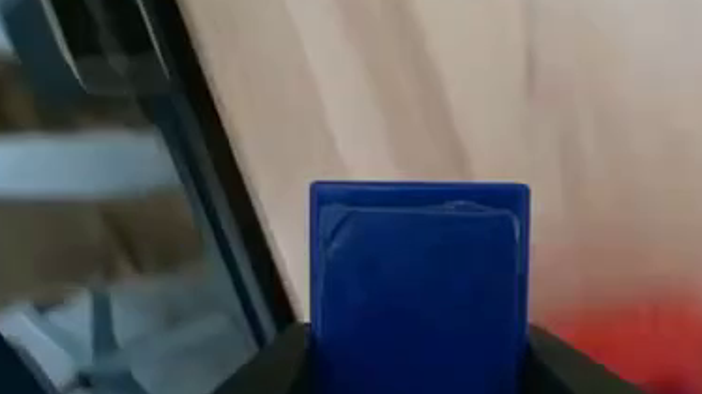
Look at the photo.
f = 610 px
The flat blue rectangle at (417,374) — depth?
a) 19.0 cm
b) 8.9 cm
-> b
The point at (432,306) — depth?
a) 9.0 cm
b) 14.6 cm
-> a
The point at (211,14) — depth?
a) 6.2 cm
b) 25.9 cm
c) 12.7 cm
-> b
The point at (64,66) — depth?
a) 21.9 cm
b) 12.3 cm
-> a
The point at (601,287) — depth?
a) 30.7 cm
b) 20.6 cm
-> b
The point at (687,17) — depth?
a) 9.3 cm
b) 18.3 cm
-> b
